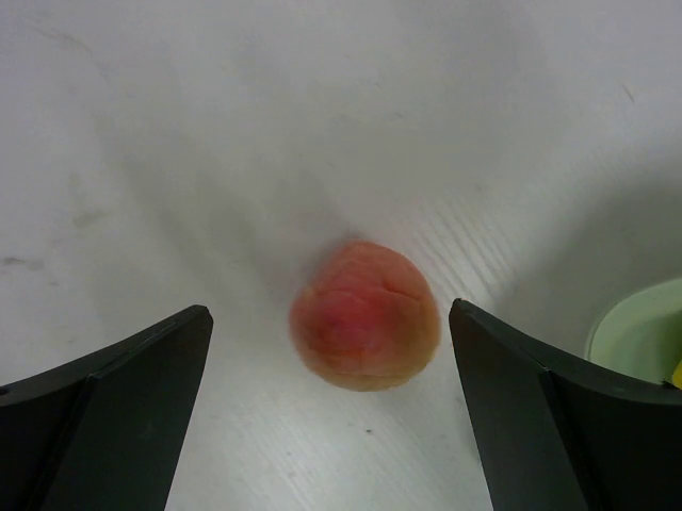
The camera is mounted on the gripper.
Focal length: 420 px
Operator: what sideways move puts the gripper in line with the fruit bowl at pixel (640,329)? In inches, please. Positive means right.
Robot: +5.5
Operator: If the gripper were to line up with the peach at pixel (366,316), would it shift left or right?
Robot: right
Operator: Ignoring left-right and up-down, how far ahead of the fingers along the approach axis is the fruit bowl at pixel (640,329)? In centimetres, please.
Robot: 1.3
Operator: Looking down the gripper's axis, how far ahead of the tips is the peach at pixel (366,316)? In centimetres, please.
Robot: 1.3
